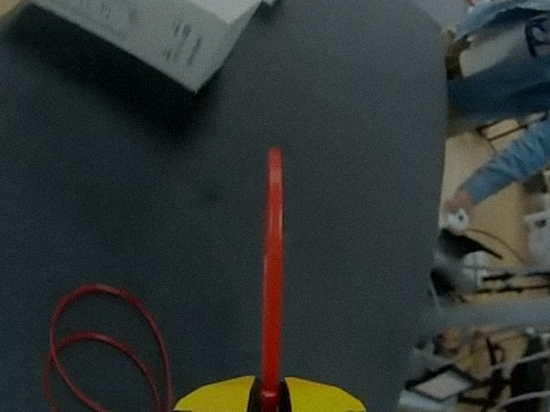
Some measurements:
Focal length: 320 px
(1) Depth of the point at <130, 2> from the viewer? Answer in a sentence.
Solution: That's 234mm.
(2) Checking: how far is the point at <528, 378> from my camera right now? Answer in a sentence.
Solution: The point at <528, 378> sits about 1152mm away.
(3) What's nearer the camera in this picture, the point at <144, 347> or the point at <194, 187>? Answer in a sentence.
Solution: It's the point at <144, 347>.
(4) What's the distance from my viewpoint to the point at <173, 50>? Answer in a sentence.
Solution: I'd estimate 277mm.
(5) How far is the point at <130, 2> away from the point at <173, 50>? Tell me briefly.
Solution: About 69mm, straight-line.
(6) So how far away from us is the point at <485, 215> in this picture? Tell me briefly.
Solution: Close to 2138mm.
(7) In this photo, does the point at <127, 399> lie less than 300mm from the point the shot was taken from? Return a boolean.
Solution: True
